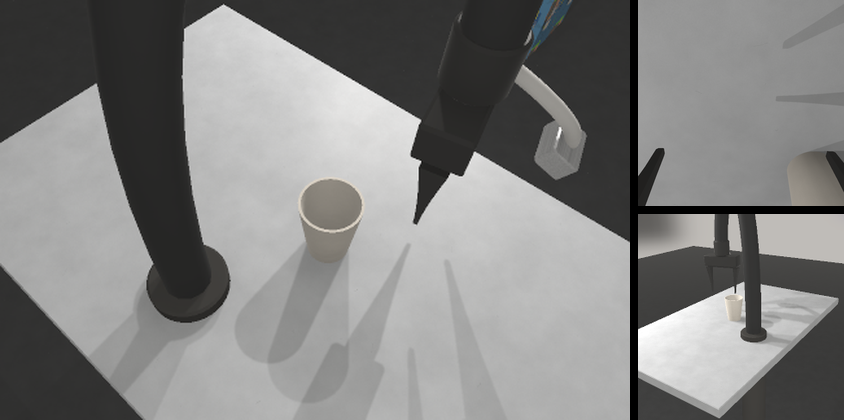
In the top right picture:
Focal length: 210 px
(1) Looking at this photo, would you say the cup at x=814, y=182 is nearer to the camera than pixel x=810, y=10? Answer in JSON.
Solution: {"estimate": false}
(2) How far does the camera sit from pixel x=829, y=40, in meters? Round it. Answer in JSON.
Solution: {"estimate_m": 0.17}
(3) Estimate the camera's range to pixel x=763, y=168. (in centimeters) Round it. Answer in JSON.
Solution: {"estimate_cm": 23}
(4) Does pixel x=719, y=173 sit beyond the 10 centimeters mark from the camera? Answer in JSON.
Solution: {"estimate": true}
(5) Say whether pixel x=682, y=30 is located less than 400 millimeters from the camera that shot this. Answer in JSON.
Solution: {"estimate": true}
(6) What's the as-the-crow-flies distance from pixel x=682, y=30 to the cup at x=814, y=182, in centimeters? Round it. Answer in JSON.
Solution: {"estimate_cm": 17}
